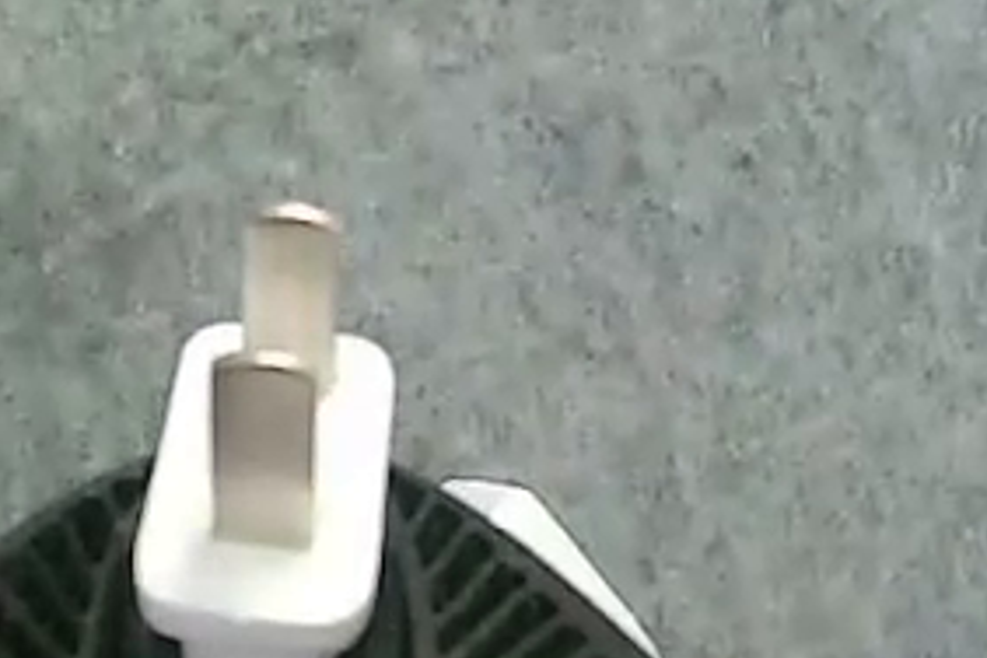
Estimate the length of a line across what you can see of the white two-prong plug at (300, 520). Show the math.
Real size: about 1.7 cm
Opposite edges: (149, 490), (383, 537)
Apparent size = sqrt((383 - 149)^2 + (537 - 490)^2) = 239 px
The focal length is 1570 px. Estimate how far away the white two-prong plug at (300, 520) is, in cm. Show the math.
Depth = focal length * real size / apparent size = 1570 * 1.7 / 239 = 11.2 cm
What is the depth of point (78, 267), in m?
0.229
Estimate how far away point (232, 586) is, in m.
0.105
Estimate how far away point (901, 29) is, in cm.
31.3
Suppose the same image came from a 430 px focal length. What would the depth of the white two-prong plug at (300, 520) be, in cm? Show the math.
Depth = focal length * real size / apparent size = 430 * 1.7 / 239 = 3.1 cm
